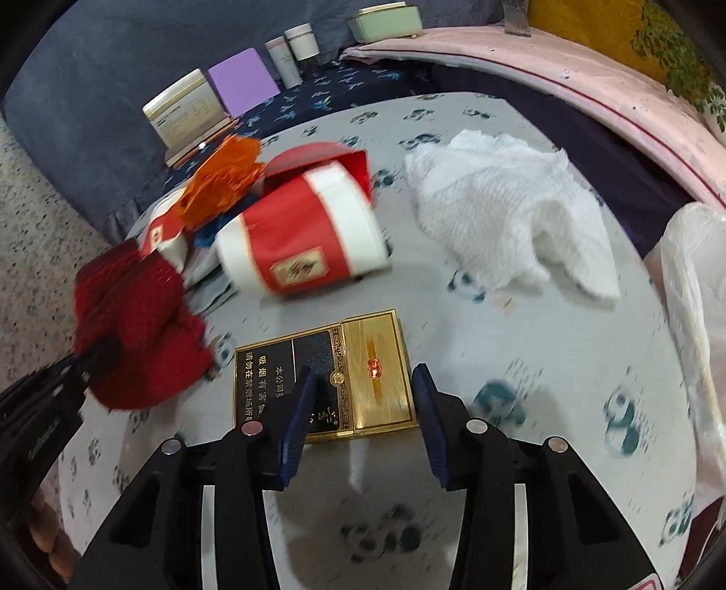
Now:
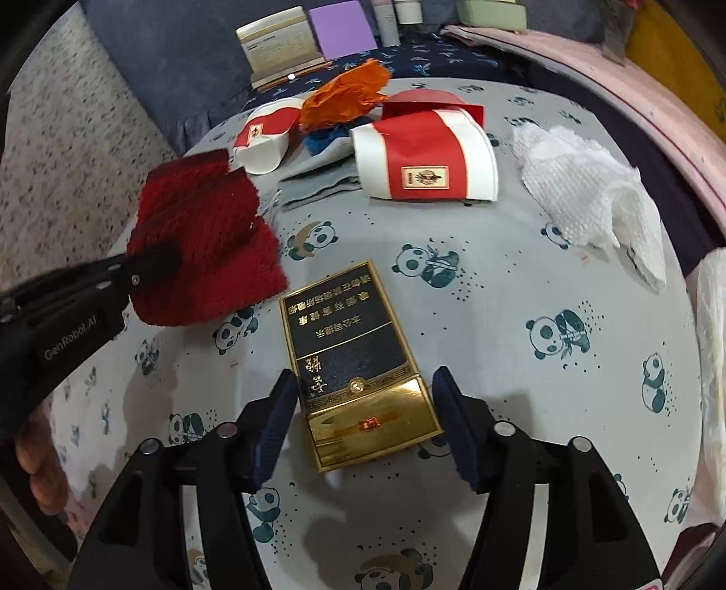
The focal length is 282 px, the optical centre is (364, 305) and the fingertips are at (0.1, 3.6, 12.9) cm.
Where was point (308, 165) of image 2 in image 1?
[198, 274]
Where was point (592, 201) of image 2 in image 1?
[499, 236]
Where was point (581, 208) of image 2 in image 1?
[488, 247]
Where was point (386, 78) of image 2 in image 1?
[257, 145]
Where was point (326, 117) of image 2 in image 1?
[205, 213]
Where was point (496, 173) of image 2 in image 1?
[377, 234]
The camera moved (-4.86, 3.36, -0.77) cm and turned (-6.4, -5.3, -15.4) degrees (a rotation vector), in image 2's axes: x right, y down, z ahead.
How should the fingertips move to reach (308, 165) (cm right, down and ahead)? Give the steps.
In image 1: (198, 274)
Lens distortion: too large to triangulate
Depth by eye: about 19.1 cm
Right of the camera: about -4.3 cm
Down from the camera: about -10.5 cm
Offset = (right, down, depth) - fingertips = (-4.3, -10.5, 19.1) - (0.1, 3.6, 12.9) = (-4.4, -14.1, 6.2) cm
Between the fingers? no
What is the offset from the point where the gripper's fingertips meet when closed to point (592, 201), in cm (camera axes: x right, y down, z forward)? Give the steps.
In image 1: (499, 236)
Lens distortion: too large to triangulate
Depth by eye: about 11.0 cm
Right of the camera: about 12.6 cm
Down from the camera: about -5.7 cm
Offset = (right, down, depth) - fingertips = (12.6, -5.7, 11.0) - (0.1, 3.6, 12.9) = (12.5, -9.3, -1.9) cm
Between the fingers? no
